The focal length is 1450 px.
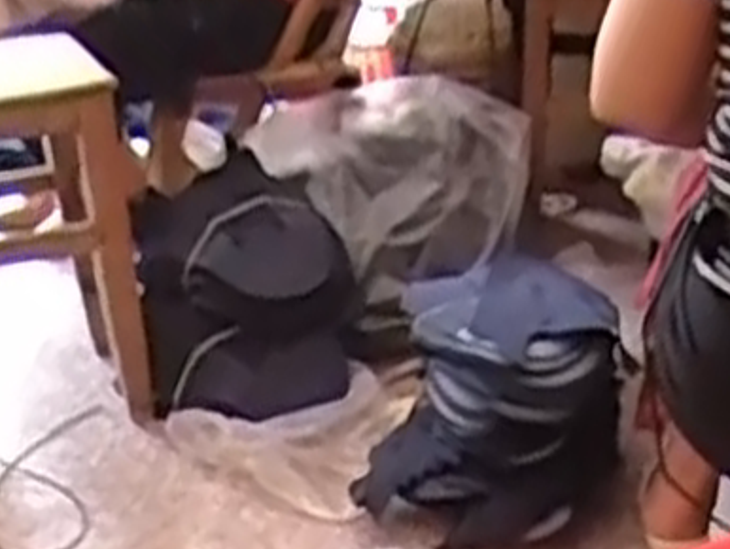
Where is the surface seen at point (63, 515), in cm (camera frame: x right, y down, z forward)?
(-32.5, 26.1, 158.0)

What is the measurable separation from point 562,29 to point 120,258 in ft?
2.789

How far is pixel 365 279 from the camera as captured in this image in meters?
1.917

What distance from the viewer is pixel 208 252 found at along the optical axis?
1830 mm

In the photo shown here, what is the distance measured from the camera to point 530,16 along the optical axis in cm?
227.4

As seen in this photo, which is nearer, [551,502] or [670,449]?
[670,449]

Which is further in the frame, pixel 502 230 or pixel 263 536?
pixel 502 230

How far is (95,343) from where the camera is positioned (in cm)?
187.5

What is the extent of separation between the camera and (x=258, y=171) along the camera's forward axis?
6.554 ft

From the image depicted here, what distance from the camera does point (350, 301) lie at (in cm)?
178.4

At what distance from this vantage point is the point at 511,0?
7.497 feet

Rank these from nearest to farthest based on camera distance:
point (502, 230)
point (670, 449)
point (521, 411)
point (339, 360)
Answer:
1. point (670, 449)
2. point (521, 411)
3. point (339, 360)
4. point (502, 230)

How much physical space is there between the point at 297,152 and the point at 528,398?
686mm

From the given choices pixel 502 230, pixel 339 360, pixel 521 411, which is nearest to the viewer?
pixel 521 411

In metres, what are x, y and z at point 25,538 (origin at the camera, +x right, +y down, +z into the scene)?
(-0.357, 0.279, 1.545)

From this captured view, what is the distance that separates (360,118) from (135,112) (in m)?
0.428

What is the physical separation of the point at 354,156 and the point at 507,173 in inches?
8.64

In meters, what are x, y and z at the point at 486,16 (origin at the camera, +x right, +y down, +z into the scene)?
(0.195, -0.407, 2.333)

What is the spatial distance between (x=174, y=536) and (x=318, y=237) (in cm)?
49.8

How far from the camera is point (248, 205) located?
1871mm

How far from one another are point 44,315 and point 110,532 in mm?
489

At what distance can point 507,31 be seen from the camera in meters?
2.341
